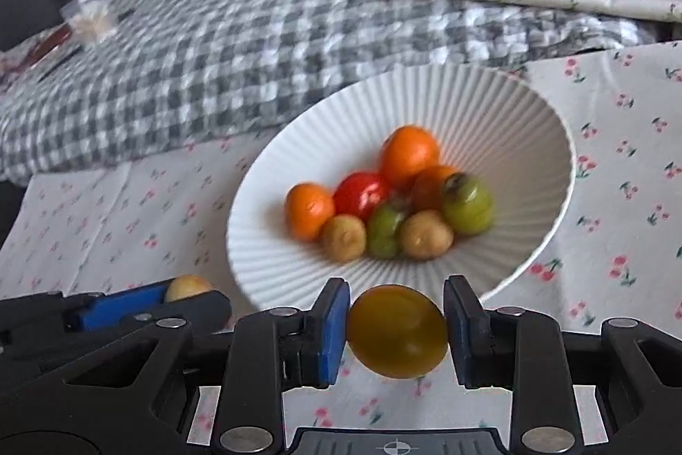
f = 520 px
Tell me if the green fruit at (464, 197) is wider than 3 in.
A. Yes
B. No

B

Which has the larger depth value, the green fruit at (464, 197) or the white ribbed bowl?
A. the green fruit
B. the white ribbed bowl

B

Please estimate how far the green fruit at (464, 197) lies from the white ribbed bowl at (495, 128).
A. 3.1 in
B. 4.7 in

A

